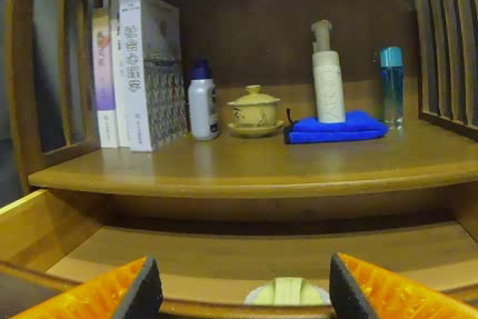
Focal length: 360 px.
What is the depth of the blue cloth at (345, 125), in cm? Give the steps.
Physical size ≈ 13.5 cm
Opposite edges: (291, 129), (384, 123)
Size in the image = √((384 − 291)² + (129 − 123)²) = 93 px
Distance = focal length × physical size ÷ size in the image = 360 × 13.5 ÷ 93 = 52.3 cm
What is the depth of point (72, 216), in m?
0.401
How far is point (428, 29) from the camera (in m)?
0.567
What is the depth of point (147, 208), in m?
0.495
